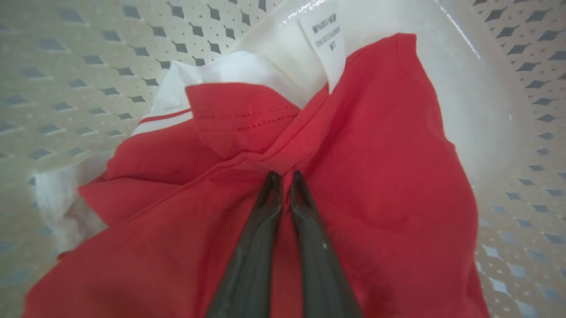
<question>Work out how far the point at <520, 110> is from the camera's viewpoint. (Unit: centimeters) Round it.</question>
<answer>~12 centimeters</answer>
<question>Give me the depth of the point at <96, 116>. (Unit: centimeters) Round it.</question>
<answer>~12 centimeters</answer>
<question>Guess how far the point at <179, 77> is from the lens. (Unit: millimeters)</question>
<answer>~141 millimeters</answer>
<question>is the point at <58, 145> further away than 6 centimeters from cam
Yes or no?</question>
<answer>Yes</answer>
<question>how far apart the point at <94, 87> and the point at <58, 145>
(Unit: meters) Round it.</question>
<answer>~0.04 meters</answer>
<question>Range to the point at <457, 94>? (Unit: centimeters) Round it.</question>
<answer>~15 centimeters</answer>
